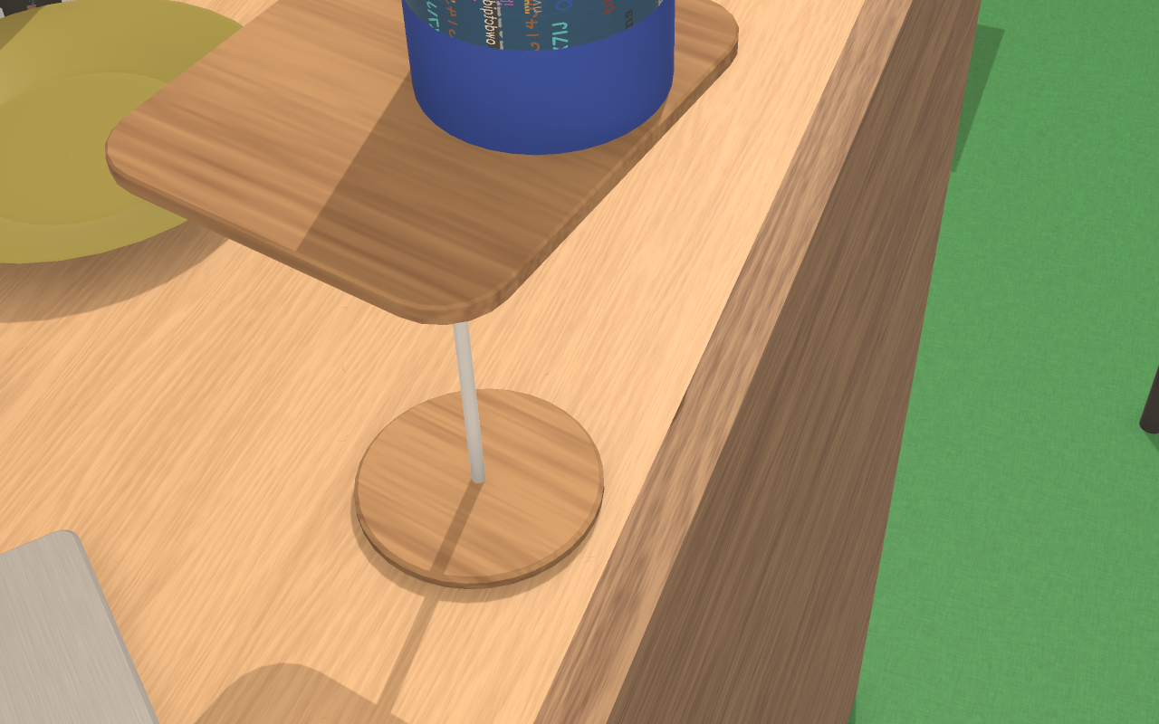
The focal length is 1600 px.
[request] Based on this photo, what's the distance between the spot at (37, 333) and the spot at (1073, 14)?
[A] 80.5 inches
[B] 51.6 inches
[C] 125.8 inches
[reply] A
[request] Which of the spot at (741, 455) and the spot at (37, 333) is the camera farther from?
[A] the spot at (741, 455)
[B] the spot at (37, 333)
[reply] B
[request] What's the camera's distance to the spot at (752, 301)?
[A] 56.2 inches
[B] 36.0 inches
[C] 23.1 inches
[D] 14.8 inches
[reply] C
